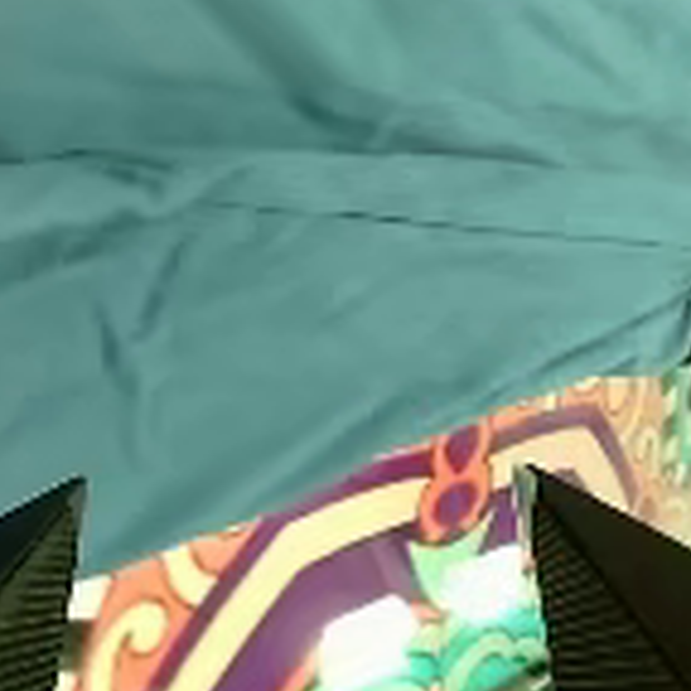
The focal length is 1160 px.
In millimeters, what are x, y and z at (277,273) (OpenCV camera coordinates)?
(-23, -25, 395)

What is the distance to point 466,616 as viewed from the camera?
0.58 metres

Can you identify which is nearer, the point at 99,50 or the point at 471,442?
the point at 99,50

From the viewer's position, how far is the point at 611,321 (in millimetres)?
564

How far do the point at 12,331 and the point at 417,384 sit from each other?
0.19 metres

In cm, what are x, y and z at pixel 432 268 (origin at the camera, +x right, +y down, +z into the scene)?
(3.4, -3.0, 45.9)

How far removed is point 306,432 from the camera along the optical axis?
42.4cm

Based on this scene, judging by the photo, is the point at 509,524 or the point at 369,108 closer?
the point at 369,108

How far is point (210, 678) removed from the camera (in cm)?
45.0

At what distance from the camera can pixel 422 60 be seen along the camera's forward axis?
1.390 feet

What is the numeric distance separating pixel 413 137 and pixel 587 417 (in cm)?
25.5

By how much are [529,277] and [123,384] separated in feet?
0.71

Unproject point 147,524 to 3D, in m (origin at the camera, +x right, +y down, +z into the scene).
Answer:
(-0.064, 0.058, 0.375)

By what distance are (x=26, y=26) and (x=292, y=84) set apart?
10.0 centimetres

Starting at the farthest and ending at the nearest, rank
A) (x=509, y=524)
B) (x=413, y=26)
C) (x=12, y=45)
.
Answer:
(x=509, y=524) → (x=413, y=26) → (x=12, y=45)

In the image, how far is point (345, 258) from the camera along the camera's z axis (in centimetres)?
41.8

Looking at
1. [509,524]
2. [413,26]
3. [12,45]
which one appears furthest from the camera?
[509,524]

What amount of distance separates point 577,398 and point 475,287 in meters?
0.16

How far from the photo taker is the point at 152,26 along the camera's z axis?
1.088 feet

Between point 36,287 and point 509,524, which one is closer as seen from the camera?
point 36,287

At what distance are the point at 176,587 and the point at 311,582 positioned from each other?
76mm

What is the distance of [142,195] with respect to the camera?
33.5cm

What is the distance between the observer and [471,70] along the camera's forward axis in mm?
446
